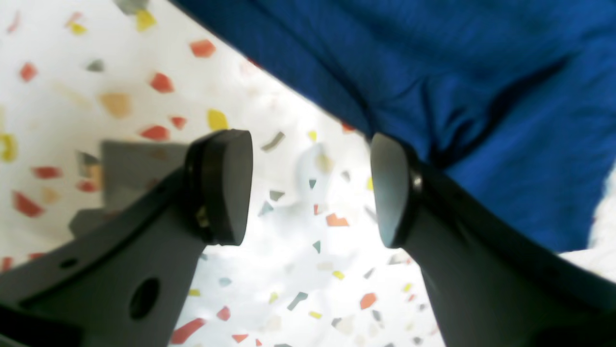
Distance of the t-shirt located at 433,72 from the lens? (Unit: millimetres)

I'd estimate 157 millimetres.

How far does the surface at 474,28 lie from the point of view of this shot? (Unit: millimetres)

Approximately 155 millimetres.

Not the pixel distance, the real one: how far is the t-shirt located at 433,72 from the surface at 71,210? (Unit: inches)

8.0 inches or so.

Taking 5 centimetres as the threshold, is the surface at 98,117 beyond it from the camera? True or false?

True

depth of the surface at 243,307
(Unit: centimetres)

Estimated at 15.2 centimetres.

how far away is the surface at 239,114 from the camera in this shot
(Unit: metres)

About 0.132 metres.

